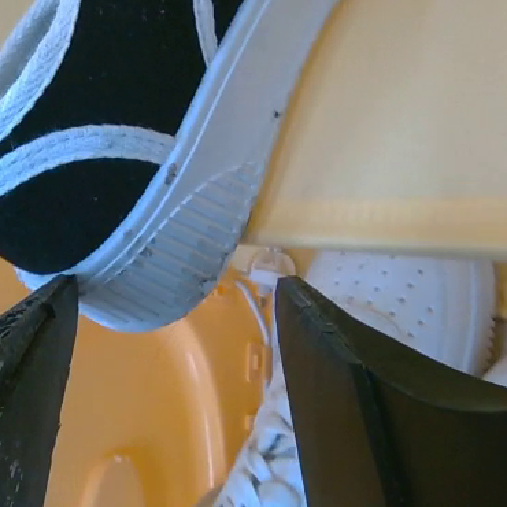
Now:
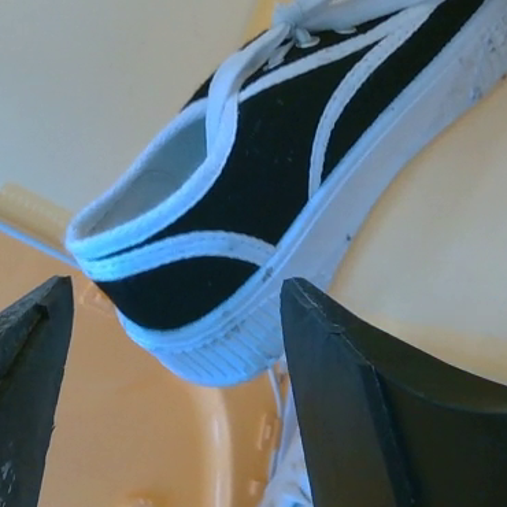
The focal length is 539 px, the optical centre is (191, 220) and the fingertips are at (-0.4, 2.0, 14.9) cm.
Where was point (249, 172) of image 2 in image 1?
[109, 38]
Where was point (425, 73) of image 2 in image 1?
out of view
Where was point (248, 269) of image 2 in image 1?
[143, 171]
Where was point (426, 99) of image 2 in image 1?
out of view
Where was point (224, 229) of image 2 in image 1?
[93, 122]
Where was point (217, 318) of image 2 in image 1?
[119, 242]
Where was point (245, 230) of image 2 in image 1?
[125, 120]
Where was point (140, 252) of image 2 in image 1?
out of view
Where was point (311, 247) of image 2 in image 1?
[226, 131]
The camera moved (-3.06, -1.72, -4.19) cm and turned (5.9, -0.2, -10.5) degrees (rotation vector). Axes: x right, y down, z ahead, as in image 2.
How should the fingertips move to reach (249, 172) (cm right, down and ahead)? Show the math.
In image 1: (109, 38)
Lens distortion: small
Corrected for the turn = (109, 38) rotated by (-5.9, 0.2, 10.5) degrees = (142, 87)
Disparity in x = 142 − 249 = -107 px
Pixels from centre = 142 − 191 = -49 px
Depth = (focal length × move right − pixels from centre × move ahead) ÷ disparity = (539 × (-3.06) − (-49) × (-4.19)) ÷ (-107) = (-1649.34 − 205.31) ÷ (-107) = -1854.65 ÷ (-107) = 17.3 cm
Right of the camera = (x − centre x) × depth ÷ focal length = (249 − 191) × 17.3 ÷ 539 = 1.9 cm
Down from the camera = (y − centre y) × depth ÷ focal length = (172 − 220) × 17.3 ÷ 539 = -1.5 cm
Offset = (right, down, depth) − fingertips = (1.9, -1.5, 17.3) − (-0.4, 2.0, 14.9) = (2.3, -3.5, 2.4) cm
Is that point where the fingertips would close? no
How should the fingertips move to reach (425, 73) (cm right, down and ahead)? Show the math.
In image 1: out of view, so can't triangulate
Estimated depth ≈ 18.9 cm
Right of the camera = (x − centre x) × depth ÷ focal length = (425 − 191) × 18.9 ÷ 539 = 8.2 cm
Down from the camera = (y − centre y) × depth ÷ focal length = (73 − 220) × 18.9 ÷ 539 = -5.2 cm
Offset = (right, down, depth) − fingertips = (8.2, -5.2, 18.9) − (-0.4, 2.0, 14.9) = (8.6, -7.2, 4.0) cm
Is that point where the fingertips would close? no
